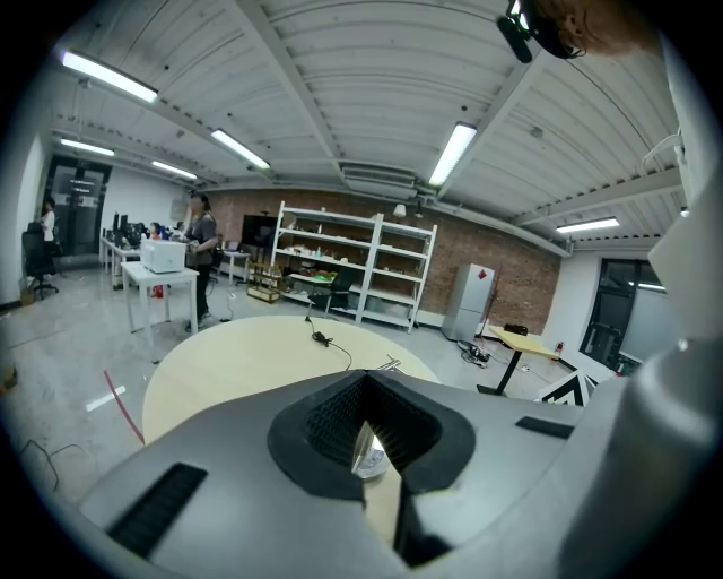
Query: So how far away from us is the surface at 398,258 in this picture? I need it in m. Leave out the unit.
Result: 3.40
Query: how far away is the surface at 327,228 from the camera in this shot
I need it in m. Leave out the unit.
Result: 3.51
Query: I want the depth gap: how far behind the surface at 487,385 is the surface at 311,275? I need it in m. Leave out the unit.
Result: 1.51
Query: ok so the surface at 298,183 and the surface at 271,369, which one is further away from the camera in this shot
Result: surface at 298,183
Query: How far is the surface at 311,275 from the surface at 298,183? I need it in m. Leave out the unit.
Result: 2.21
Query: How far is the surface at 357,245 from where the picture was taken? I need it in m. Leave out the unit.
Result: 3.27
